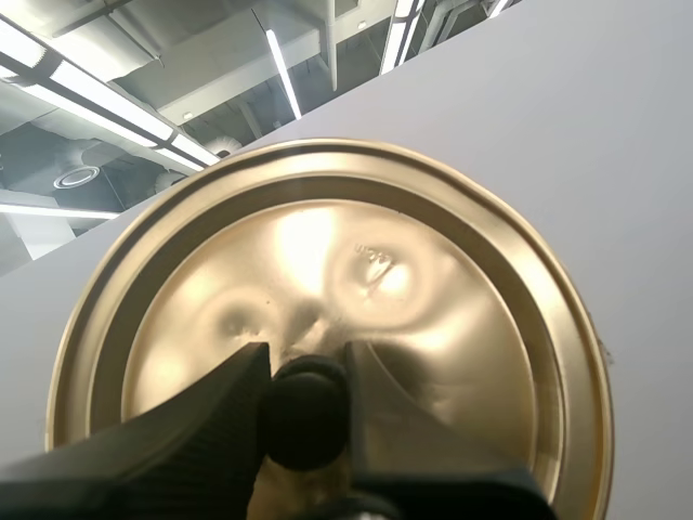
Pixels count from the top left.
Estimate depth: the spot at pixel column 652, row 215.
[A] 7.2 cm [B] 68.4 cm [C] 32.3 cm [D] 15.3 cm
C
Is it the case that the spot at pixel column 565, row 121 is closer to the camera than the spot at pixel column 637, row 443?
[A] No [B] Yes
A
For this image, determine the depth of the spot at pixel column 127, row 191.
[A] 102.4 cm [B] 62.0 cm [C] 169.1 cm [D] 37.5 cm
C
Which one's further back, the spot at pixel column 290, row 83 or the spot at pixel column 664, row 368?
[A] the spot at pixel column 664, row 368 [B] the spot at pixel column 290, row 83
B
